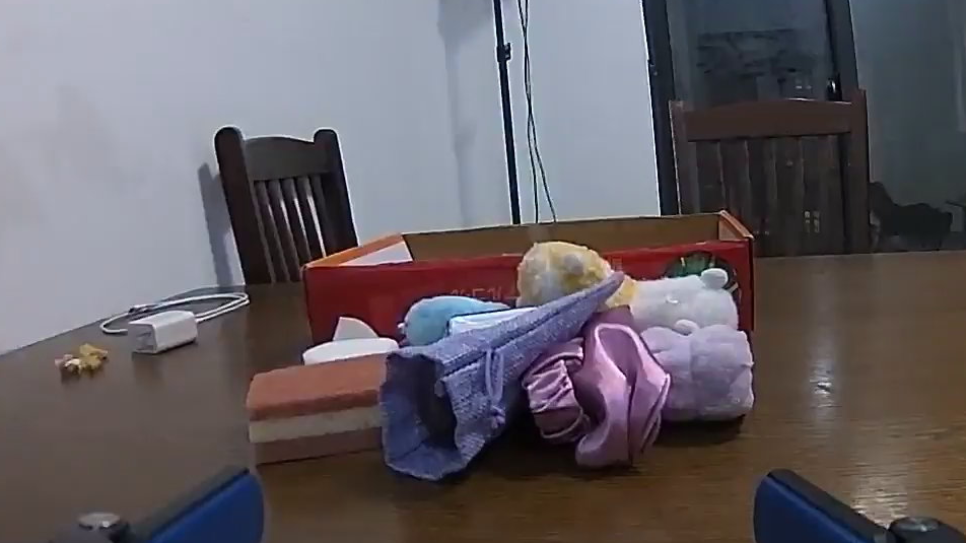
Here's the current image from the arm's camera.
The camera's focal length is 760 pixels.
Suppose the image is cut in two down the middle and only the right piece is saved. Is the pale purple plush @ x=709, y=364 in the saved piece?

yes

If someone blew on the pale purple plush from the side facing away from the middle of the photo, which way would it drift in the image, right or left?

left

